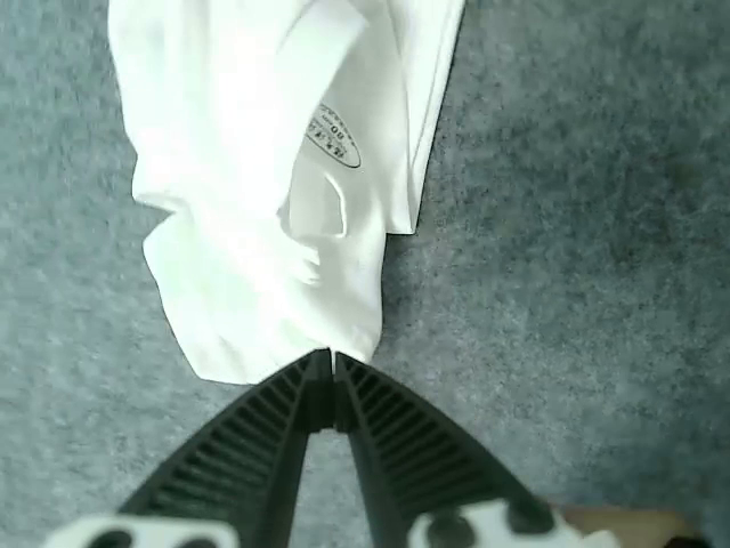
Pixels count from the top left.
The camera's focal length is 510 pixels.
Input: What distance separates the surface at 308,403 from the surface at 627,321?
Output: 0.147 meters
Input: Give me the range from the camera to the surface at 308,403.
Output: 0.117 meters
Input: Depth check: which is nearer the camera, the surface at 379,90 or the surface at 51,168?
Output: The surface at 379,90
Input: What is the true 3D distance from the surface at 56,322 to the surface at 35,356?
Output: 0.023 meters
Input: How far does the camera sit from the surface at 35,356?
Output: 0.266 meters
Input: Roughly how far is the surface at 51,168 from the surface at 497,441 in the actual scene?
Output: 0.245 meters
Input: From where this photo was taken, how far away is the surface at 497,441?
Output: 0.217 meters
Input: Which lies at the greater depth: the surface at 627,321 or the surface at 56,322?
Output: The surface at 56,322
